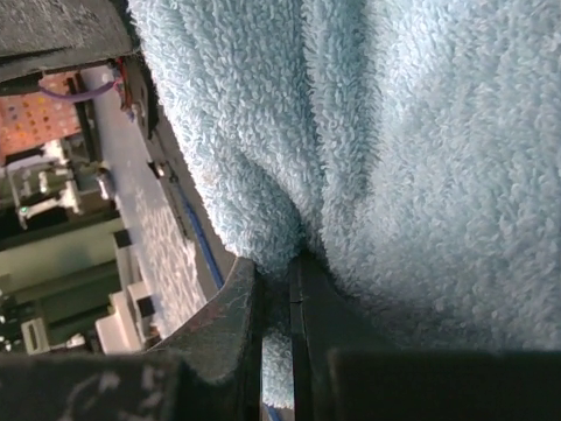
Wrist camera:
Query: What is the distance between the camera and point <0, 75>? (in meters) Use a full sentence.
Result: Seen from the camera, point <0, 75> lies at a depth of 0.122 meters.
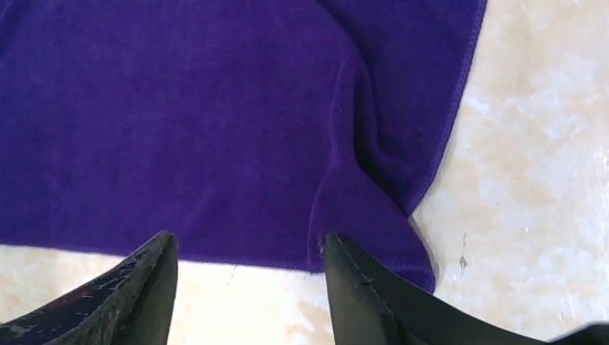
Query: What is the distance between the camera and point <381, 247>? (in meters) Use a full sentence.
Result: Seen from the camera, point <381, 247> lies at a depth of 0.310 meters.
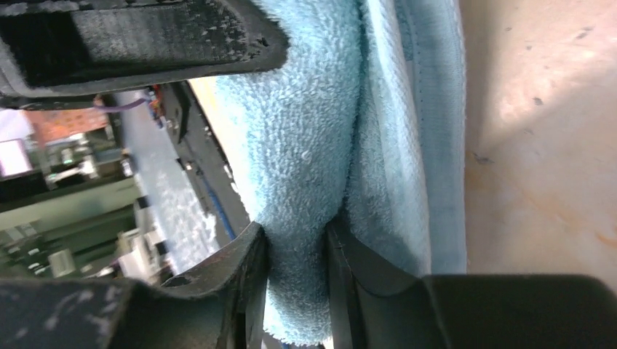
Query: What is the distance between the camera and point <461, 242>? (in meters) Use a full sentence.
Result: Seen from the camera, point <461, 242> lies at a depth of 0.109 meters.
